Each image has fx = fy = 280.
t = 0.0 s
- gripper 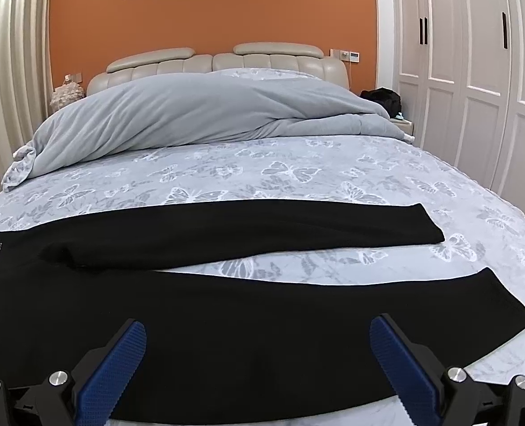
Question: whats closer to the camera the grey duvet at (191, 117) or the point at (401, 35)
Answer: The grey duvet at (191, 117).

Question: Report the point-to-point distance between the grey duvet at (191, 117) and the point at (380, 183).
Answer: 65 centimetres.

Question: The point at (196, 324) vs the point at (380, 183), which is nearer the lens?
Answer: The point at (196, 324).

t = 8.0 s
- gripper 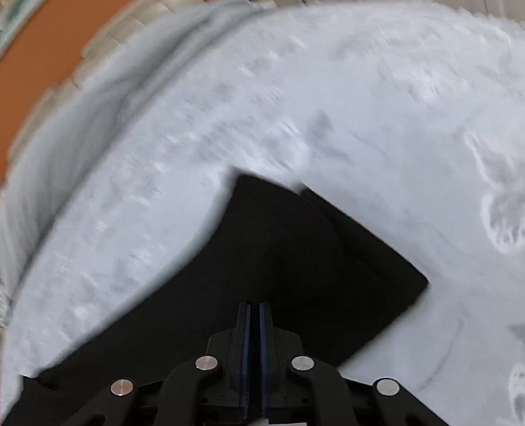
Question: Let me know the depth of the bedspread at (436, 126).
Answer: 18 centimetres.

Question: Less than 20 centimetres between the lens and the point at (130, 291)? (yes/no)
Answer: No.

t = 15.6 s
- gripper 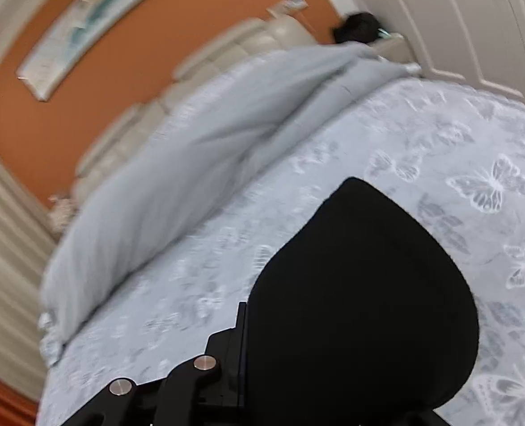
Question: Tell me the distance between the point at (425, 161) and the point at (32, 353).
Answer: 210 centimetres.

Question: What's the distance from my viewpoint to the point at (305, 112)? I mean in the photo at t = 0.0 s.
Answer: 107 centimetres.

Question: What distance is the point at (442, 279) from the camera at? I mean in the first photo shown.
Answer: 32 centimetres.

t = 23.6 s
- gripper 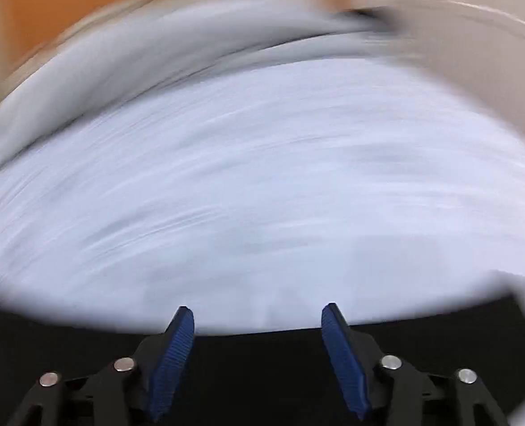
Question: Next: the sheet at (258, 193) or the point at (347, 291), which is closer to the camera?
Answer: The point at (347, 291).

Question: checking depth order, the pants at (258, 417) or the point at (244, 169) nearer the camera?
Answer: The pants at (258, 417).

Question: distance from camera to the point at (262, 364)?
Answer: 16 centimetres.

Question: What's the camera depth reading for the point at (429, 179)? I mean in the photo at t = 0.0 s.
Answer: 67 centimetres.

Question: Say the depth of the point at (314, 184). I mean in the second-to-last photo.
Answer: 60 centimetres.

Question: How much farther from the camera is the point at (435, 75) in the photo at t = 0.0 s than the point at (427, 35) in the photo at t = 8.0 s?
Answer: 121 centimetres.

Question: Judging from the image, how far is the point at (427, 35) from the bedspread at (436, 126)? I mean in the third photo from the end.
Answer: 20 centimetres.

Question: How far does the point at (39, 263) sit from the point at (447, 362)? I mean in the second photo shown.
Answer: 105 centimetres.

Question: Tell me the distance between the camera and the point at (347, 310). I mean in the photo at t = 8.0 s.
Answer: 14 centimetres.

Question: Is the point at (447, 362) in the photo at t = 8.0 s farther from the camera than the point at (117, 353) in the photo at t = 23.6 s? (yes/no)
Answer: No.

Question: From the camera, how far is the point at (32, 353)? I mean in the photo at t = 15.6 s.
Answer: 110 centimetres.

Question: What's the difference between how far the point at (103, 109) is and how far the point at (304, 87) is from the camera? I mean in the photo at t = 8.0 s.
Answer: 46 centimetres.

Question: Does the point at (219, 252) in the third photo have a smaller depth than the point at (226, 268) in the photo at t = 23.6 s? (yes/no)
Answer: No.

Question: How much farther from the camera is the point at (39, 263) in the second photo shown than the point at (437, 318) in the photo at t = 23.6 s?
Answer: 55 centimetres.

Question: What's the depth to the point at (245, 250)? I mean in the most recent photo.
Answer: 24 centimetres.

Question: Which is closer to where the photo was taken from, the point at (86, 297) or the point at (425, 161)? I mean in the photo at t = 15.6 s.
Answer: The point at (425, 161).

